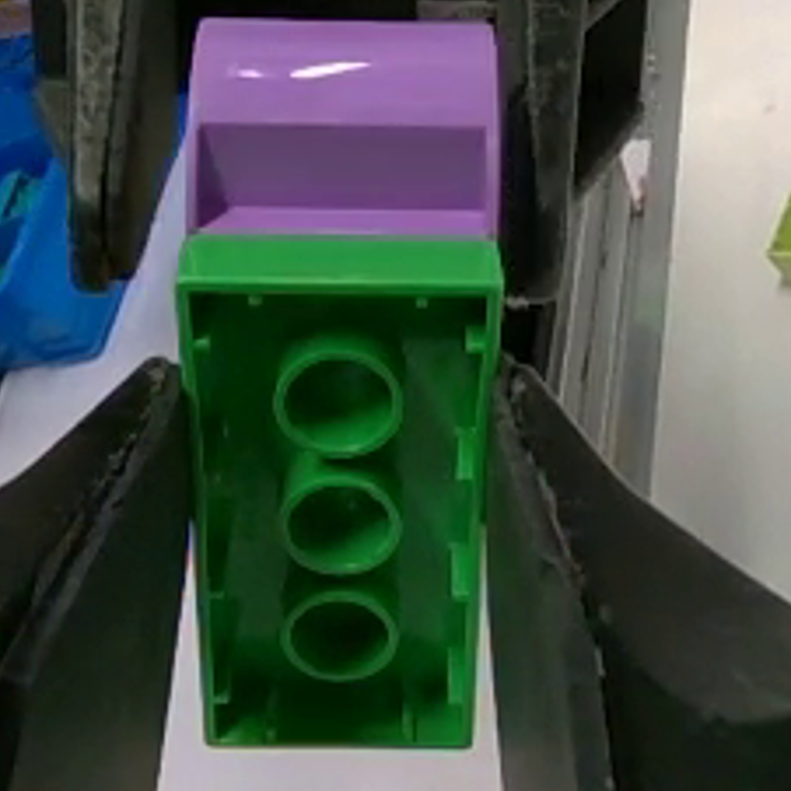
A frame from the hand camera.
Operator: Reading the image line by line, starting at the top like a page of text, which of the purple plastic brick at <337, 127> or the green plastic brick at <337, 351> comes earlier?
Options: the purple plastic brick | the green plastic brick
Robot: the purple plastic brick
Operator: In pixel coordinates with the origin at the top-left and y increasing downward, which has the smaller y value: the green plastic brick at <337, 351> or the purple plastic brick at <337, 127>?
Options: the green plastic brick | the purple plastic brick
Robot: the purple plastic brick
